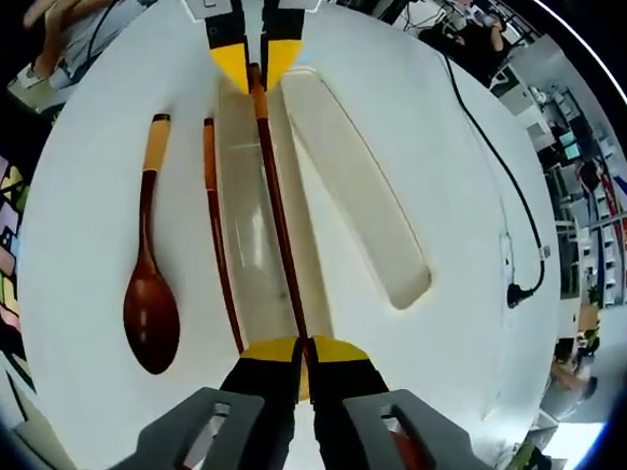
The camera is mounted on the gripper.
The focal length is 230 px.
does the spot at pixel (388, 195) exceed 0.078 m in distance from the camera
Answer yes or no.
yes
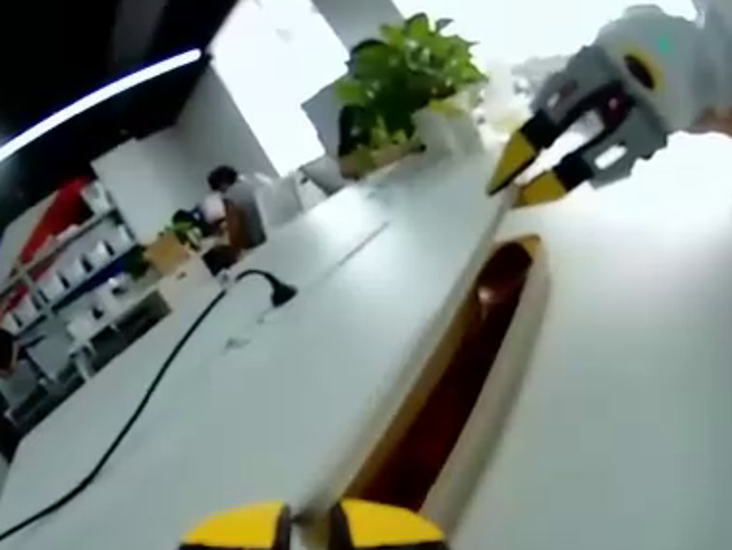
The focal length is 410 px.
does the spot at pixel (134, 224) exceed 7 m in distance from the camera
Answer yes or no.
no
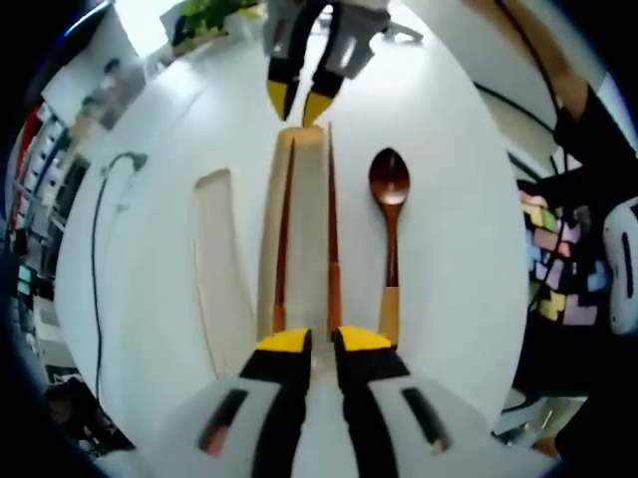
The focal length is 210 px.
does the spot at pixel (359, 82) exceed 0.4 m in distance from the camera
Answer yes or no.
no
